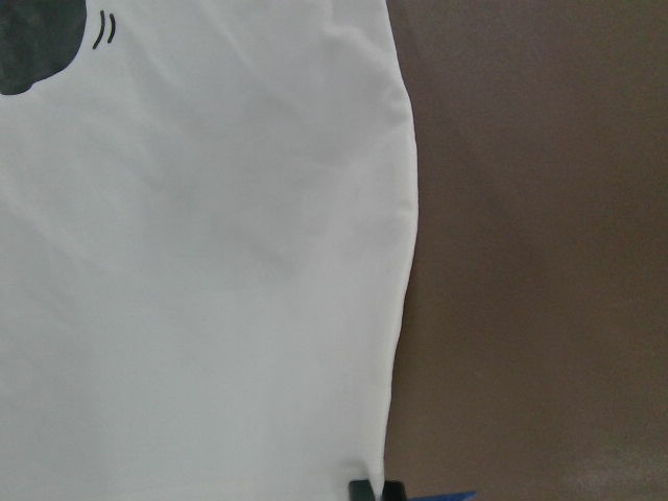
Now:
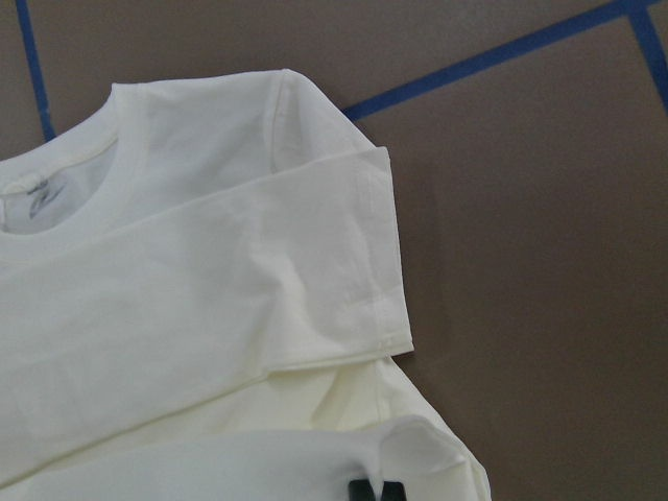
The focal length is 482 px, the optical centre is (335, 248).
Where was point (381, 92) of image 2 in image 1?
out of view
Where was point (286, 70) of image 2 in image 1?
out of view
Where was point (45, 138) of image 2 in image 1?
out of view
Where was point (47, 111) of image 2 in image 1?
out of view
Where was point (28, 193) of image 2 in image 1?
out of view
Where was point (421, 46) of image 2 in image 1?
out of view
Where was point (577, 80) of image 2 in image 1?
out of view
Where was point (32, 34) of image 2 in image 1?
out of view
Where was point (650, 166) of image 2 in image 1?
out of view
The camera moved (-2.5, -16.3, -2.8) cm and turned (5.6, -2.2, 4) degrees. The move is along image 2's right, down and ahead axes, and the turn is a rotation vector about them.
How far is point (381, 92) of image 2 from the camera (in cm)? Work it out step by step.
Same point in image 1: out of view, so can't triangulate
Estimated depth ≈ 30.4 cm
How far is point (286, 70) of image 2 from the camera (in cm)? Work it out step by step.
Same point in image 1: out of view, so can't triangulate
Estimated depth ≈ 31.5 cm
